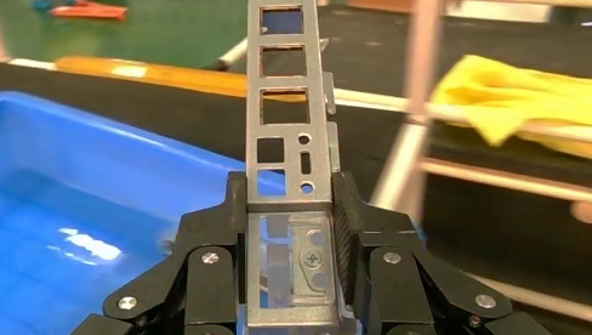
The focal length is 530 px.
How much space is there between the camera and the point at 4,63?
73.5 cm

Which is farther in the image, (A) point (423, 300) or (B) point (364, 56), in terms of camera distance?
(B) point (364, 56)

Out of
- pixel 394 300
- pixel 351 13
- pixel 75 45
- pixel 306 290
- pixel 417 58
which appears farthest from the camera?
pixel 75 45

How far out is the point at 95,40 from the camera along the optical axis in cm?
351.6

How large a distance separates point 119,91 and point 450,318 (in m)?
0.626

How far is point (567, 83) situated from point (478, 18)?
0.520 meters

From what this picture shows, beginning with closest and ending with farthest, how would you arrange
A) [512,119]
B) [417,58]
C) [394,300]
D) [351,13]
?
[394,300], [417,58], [512,119], [351,13]

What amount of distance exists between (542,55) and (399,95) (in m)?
0.355

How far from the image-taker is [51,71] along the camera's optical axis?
718mm

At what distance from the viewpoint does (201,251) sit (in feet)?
0.402

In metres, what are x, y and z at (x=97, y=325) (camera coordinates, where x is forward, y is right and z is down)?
(0.097, -0.038, 0.030)

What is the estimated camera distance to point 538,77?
3.335ft

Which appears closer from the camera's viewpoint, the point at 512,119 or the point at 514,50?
the point at 512,119

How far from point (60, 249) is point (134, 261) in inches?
2.38

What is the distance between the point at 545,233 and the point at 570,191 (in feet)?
1.346

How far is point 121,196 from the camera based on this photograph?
0.441 metres

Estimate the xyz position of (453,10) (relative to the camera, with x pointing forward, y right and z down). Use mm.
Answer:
(1582, 452, -455)

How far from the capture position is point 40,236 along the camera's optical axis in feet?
1.330

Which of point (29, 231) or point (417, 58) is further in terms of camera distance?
point (417, 58)

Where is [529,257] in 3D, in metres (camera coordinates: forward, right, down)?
(1.184, 0.510, 0.200)

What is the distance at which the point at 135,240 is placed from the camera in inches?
16.22

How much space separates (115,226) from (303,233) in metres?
0.300

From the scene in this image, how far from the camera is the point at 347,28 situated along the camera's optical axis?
1464 millimetres
